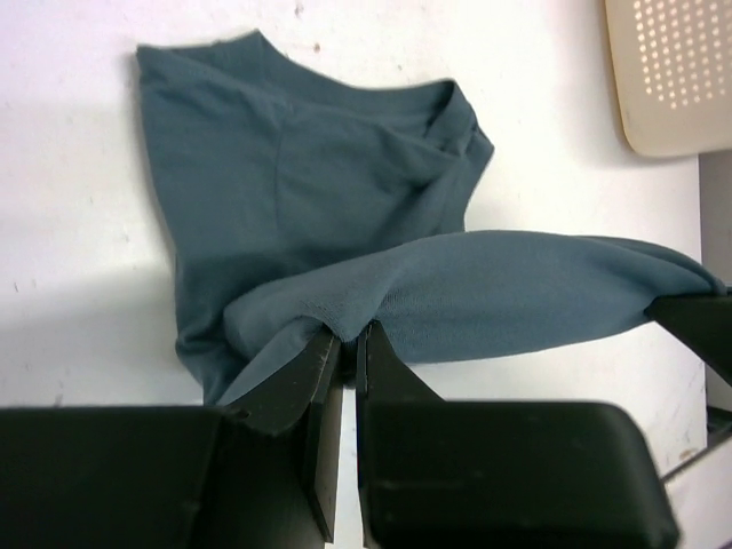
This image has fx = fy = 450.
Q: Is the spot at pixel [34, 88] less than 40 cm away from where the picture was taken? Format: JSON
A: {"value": true}
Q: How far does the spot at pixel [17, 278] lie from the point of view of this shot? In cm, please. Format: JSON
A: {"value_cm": 23.8}
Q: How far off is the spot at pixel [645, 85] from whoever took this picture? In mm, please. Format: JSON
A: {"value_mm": 445}
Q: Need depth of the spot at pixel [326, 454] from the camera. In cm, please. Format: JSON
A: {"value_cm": 10.0}
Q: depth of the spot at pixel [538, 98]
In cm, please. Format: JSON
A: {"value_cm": 42.3}
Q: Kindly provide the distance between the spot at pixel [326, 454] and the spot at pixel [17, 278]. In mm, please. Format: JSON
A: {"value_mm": 231}
